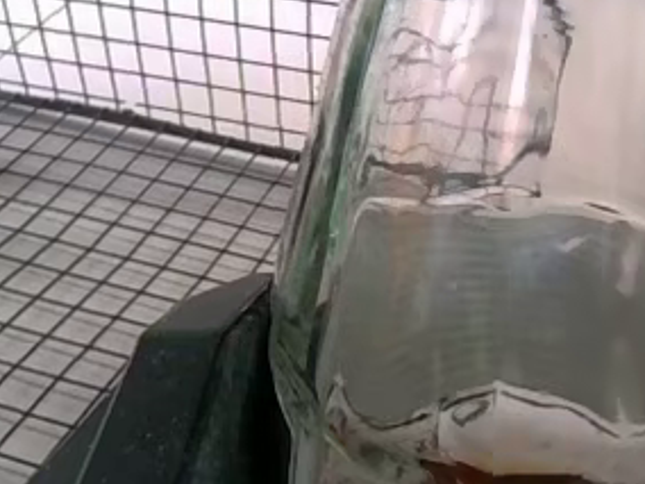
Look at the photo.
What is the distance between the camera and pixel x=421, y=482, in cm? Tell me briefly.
Measured from the camera, pixel x=421, y=482 is 6.8 centimeters away.
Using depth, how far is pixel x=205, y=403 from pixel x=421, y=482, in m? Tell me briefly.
Pixel x=421, y=482 lies at a distance from pixel x=205, y=403 of about 0.018 meters.
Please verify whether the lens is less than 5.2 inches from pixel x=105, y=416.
yes
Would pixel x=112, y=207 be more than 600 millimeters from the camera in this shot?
no
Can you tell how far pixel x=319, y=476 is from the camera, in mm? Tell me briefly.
In this image, the depth of pixel x=319, y=476 is roughly 73 millimeters.
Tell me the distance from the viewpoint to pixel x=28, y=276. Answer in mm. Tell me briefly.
The z-distance from the camera to pixel x=28, y=276 is 268 millimeters.
